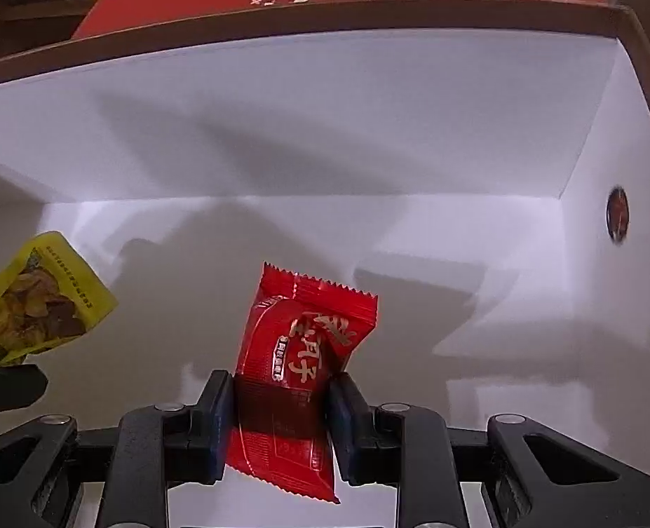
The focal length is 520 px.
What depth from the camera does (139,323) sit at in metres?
0.23

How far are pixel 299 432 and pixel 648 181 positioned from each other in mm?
119

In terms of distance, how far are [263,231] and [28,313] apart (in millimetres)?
115

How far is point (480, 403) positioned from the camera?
0.20m

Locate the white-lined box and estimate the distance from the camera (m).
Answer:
[255,139], 0.214 m

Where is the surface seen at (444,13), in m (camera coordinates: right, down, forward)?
(0.039, -0.078, 0.148)

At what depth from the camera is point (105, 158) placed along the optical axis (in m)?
0.23

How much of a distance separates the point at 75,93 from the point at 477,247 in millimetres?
184

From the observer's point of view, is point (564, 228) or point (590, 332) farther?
point (564, 228)

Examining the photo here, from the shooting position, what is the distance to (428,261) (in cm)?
22.9

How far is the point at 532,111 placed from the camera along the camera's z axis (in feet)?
0.59

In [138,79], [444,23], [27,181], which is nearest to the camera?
[444,23]

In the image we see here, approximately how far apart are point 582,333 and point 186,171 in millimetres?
188

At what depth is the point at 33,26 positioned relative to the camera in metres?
1.47

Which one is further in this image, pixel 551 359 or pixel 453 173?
pixel 453 173

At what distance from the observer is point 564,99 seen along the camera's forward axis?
17.1 cm

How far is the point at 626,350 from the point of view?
0.14m

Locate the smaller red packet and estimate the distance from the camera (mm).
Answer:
[301, 357], 123 mm

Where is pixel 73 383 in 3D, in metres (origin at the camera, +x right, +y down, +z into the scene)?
(-0.118, 0.057, 0.223)
